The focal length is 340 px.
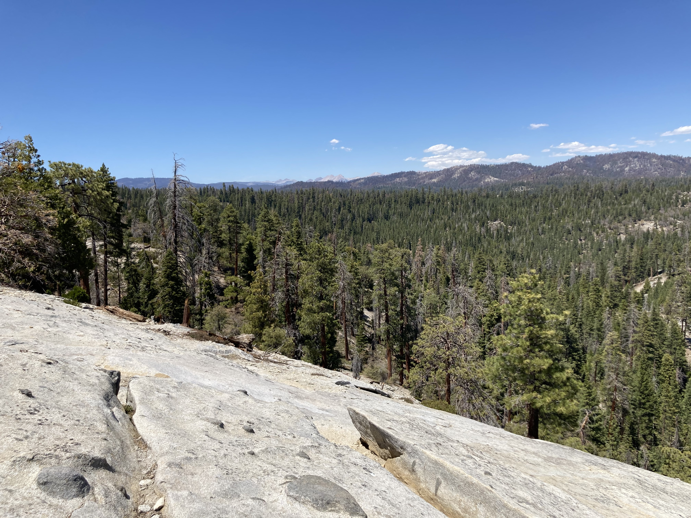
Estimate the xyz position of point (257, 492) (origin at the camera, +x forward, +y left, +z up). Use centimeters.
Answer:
(447, 116, -307)

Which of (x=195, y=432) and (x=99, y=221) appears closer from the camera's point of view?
(x=195, y=432)

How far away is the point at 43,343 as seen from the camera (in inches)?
325

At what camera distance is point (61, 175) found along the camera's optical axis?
2084cm

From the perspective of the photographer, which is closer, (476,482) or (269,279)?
(476,482)

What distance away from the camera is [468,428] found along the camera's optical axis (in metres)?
9.27

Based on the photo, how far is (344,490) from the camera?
484 cm

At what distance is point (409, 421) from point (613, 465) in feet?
16.2

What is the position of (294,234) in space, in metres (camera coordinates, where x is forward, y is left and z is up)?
(53.25, 8.01, 3.88)

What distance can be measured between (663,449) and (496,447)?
4110 centimetres

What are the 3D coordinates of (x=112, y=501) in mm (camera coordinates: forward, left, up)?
(3857, 2646, -2753)

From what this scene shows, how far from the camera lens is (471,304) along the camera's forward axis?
3219cm

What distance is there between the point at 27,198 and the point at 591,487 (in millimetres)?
21826

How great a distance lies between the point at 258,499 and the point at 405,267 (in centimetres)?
2466

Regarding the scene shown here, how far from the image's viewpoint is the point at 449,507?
540cm

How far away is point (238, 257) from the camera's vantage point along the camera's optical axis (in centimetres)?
5300

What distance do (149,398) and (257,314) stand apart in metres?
18.1

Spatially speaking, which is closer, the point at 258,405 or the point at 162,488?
the point at 162,488

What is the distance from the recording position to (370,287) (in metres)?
56.0

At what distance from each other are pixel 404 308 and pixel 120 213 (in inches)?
1074

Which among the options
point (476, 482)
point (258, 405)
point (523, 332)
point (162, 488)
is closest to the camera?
point (162, 488)

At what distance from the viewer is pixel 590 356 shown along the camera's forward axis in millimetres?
60875

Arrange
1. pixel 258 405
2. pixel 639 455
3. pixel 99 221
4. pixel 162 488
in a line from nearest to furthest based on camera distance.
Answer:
pixel 162 488 < pixel 258 405 < pixel 99 221 < pixel 639 455
